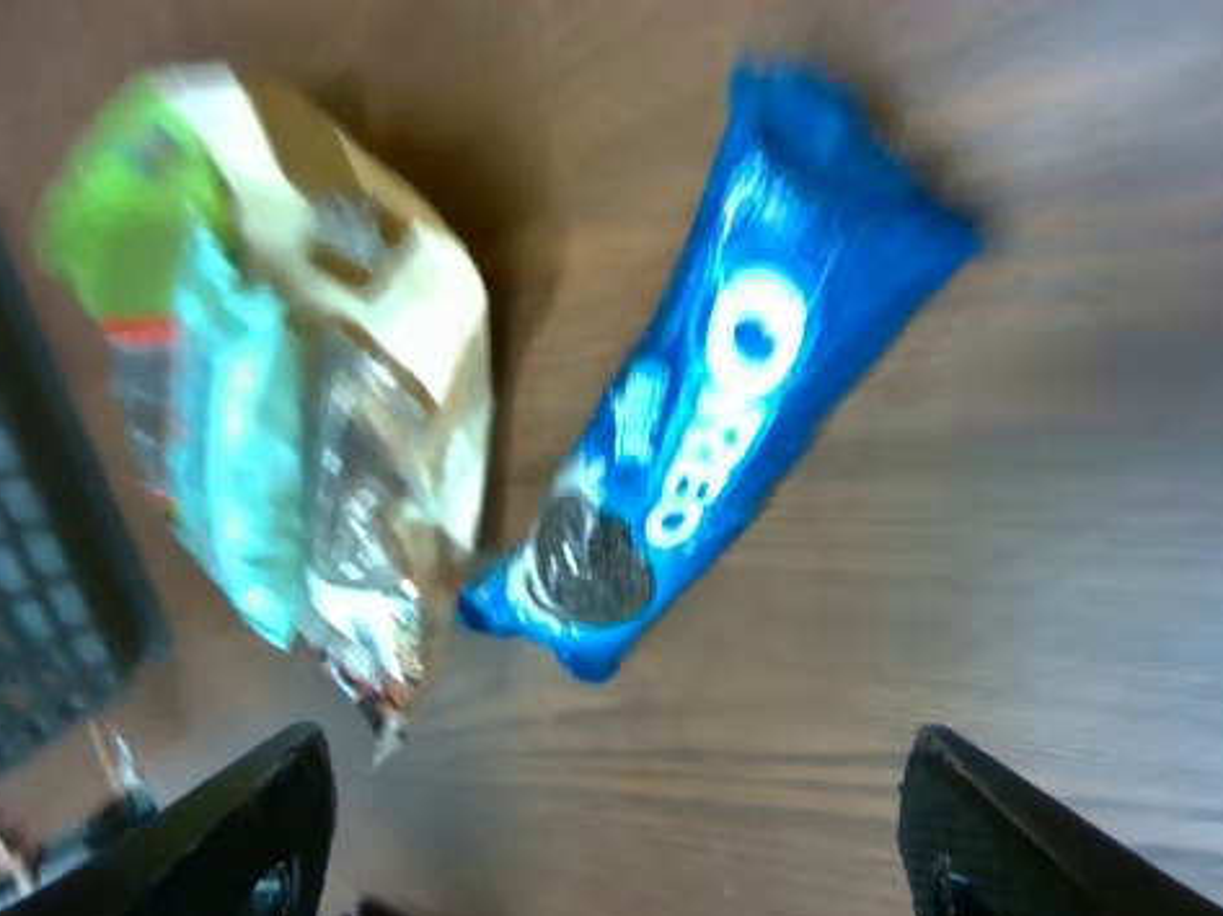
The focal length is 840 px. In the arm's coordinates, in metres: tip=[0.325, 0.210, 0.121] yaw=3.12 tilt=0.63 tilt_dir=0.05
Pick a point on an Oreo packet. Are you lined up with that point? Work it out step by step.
Oreo packet: at (823, 247)
Spot straight below the gripper: (959, 403)
Gap right in the picture ≈ -0.026 m
Gap up in the picture ≈ 0.036 m
Picture right, in the arm's axes = (cos(yaw), sin(yaw)) = (cos(3.12), sin(3.12)) = (-1.000, 0.022)
Picture up, in the arm's axes = (-sin(yaw), cos(yaw)) = (-0.022, -1.000)
Move = gap right × picture right + gap up × picture up = -0.026 × (-1.000, 0.022) + 0.036 × (-0.022, -1.000) = (0.025, -0.037) m
Goal = tip + move = (0.325, 0.210) + (0.025, -0.037) = (0.350, 0.173) m
Length of the move = √(0.025² + (-0.037)²) = 0.045 m
Lined up (within 0.02 m)? 0.045 ≥ 0.02, so no
